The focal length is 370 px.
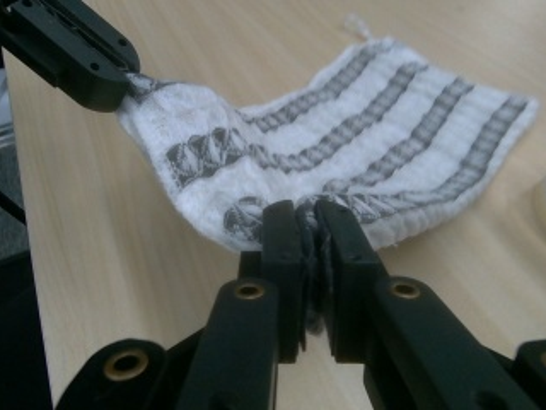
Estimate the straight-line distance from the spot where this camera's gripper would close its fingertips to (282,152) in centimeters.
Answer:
12.1

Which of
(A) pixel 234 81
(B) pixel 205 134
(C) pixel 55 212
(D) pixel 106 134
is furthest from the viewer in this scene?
(A) pixel 234 81

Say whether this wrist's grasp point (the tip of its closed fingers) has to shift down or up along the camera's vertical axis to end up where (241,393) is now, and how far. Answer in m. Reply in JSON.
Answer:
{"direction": "down", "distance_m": 0.016}

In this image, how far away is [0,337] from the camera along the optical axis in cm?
28.8

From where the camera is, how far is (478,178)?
0.22m

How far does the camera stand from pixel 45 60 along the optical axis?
0.12m

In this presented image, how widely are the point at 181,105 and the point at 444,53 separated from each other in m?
0.26

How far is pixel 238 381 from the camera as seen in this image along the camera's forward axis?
0.152 ft

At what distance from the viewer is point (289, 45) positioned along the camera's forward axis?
312 mm

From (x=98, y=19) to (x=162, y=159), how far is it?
5.7 cm

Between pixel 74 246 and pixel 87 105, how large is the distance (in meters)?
0.10

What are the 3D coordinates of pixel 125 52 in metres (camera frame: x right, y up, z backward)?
(-0.051, 0.053, -0.128)

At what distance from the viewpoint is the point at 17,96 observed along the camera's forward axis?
27.2cm

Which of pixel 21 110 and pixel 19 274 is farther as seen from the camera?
pixel 19 274

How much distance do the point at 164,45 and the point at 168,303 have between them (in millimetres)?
228

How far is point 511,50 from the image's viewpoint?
1.016ft

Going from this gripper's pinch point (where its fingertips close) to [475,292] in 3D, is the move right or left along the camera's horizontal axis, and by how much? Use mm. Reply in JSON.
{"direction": "right", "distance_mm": 93}

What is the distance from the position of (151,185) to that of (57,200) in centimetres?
5.5

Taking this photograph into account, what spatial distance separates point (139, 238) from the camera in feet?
0.66

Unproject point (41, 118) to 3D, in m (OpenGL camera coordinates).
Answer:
(-0.163, 0.061, -0.257)

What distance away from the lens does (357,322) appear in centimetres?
7.6

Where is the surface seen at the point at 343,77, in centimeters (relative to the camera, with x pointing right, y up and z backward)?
(5.3, 9.5, -27.6)

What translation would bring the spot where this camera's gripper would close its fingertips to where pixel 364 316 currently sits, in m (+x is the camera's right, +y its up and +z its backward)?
(0.011, -0.016, 0.037)

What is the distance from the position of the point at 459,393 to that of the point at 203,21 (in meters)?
0.35

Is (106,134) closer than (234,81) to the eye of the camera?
Yes

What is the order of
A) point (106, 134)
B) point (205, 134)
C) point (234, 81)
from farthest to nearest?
point (234, 81), point (106, 134), point (205, 134)

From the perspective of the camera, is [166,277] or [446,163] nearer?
[166,277]
